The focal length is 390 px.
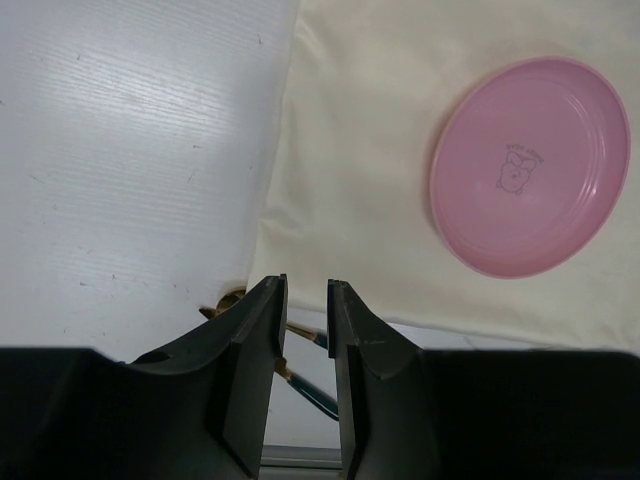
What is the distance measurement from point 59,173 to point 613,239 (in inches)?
21.12

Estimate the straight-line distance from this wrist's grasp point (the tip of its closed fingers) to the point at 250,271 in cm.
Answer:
21.6

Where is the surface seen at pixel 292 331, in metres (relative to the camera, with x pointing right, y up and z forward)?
(-0.027, -0.086, 0.383)

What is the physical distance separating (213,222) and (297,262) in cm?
8.3

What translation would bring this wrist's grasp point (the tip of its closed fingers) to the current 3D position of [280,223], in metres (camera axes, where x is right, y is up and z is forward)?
(-0.029, 0.034, 0.198)

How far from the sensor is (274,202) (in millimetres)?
340

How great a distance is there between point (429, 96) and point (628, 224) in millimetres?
273

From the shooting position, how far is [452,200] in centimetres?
36.8

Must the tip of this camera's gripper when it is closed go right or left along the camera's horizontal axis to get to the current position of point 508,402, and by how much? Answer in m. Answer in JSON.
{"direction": "right", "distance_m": 0.021}

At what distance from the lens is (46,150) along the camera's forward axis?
29.8cm

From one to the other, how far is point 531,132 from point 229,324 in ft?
1.194

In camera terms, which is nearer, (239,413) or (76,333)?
(239,413)

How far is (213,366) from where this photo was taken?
0.225ft

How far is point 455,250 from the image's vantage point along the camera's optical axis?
374 mm

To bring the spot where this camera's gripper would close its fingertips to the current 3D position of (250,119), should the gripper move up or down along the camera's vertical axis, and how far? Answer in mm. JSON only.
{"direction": "up", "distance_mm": 117}

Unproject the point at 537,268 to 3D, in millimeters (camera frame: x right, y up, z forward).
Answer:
(222, -25, 398)

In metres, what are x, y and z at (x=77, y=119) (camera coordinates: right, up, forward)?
(-0.184, 0.094, 0.295)

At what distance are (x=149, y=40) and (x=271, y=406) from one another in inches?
13.84

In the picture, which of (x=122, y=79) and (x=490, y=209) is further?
(x=490, y=209)

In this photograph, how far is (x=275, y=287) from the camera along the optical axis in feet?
0.460

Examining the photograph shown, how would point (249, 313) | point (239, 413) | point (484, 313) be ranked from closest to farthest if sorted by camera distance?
point (239, 413)
point (249, 313)
point (484, 313)

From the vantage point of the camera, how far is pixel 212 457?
0.235 feet

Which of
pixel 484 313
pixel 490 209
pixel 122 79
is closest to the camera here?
pixel 122 79

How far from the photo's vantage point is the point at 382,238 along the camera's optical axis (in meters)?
0.369

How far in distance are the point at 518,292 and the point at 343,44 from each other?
12.01 inches

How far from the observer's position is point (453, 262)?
1.285 ft

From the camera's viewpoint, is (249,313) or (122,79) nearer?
(249,313)
